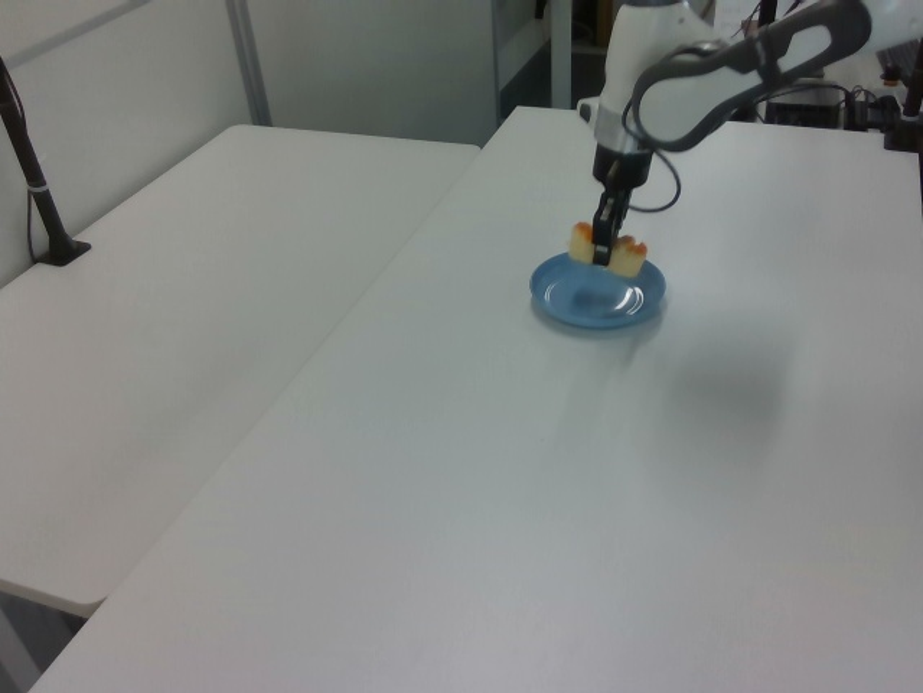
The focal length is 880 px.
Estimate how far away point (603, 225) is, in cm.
116.6
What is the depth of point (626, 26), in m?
1.04
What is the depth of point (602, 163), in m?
1.15
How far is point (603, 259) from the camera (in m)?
1.23
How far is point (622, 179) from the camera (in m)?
1.15
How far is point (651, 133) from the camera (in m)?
0.99
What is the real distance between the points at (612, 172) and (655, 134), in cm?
16.2
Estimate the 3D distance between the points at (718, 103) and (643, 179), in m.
0.23
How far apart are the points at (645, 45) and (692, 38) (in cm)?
5.4
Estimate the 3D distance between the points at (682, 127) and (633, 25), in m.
0.16
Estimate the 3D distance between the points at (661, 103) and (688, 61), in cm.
5.8
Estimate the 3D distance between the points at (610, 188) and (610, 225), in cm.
4.9
